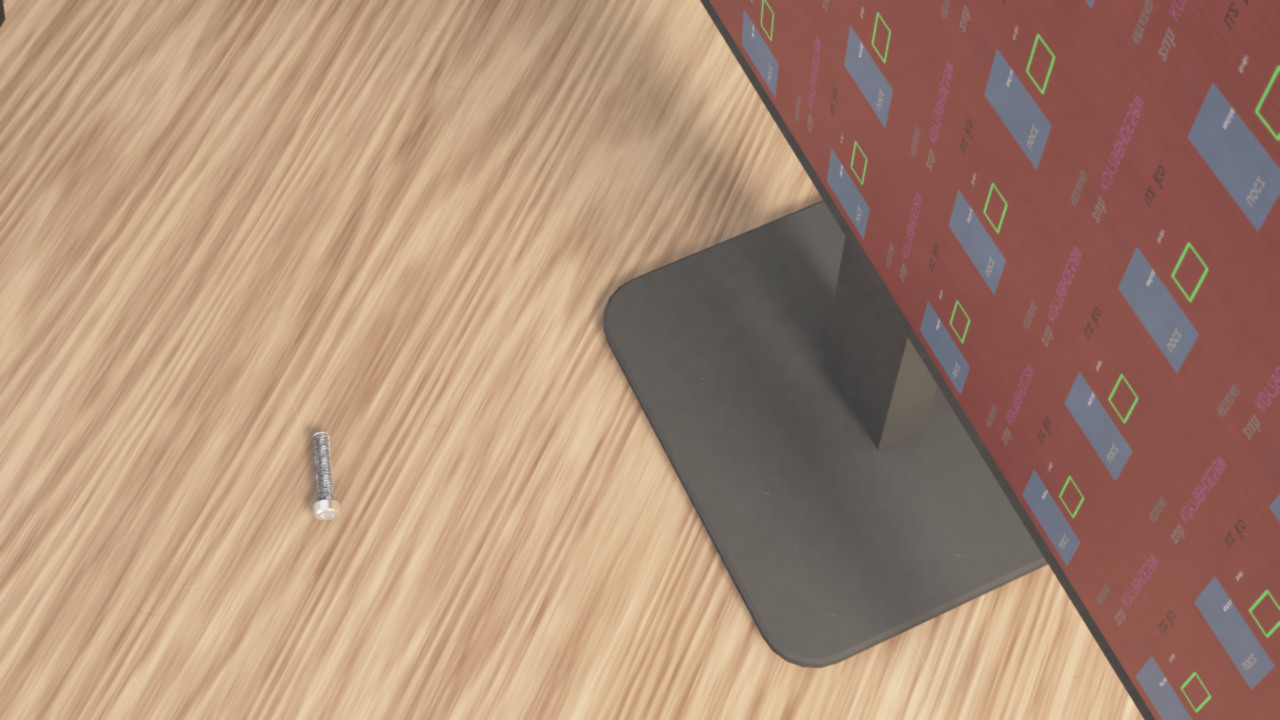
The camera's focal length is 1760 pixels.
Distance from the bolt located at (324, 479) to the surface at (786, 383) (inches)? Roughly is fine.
Approx. 9 inches
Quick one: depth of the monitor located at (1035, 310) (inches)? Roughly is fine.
Approx. 23 inches
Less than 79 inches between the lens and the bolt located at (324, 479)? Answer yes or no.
Yes
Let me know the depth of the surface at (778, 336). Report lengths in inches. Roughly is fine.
Approx. 34 inches
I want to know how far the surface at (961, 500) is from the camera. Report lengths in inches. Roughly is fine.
Approx. 33 inches
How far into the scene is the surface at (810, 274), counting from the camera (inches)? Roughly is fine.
Approx. 35 inches
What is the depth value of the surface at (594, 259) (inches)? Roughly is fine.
Approx. 36 inches
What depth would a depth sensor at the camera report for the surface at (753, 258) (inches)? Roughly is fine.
Approx. 35 inches
